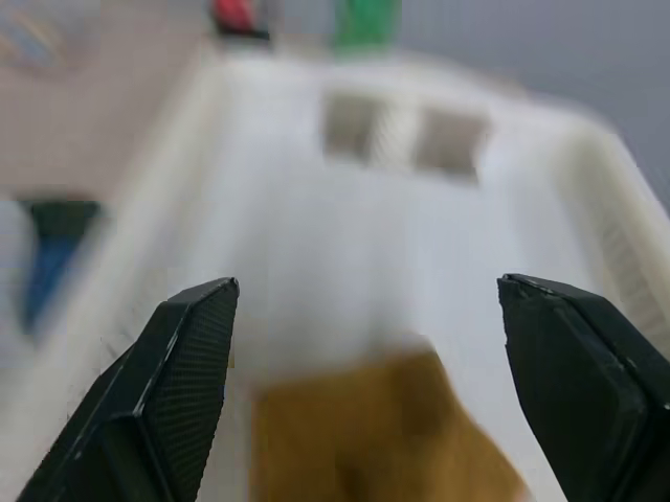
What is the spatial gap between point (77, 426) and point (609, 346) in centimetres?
8.0

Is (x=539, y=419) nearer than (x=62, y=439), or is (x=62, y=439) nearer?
(x=62, y=439)

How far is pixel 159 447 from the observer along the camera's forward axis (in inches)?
2.41

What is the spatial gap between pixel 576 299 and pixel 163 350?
0.072 metres

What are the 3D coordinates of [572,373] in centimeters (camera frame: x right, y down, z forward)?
(4.1, 2.1, 6.9)

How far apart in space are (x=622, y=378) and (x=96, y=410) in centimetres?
7.7

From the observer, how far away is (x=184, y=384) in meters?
0.069

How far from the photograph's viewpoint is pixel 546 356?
0.077m

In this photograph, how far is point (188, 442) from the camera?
6.9 centimetres

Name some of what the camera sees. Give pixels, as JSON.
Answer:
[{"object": "sock", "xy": [378, 440]}]

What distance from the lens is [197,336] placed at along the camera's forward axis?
0.242 feet

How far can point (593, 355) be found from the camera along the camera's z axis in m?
0.064

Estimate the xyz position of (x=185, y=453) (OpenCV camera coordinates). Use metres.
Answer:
(-0.023, 0.033, 0.067)

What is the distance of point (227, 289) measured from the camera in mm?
95

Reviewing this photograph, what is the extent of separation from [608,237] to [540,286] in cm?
18.7

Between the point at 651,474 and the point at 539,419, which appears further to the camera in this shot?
the point at 539,419

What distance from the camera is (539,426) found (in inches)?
3.15
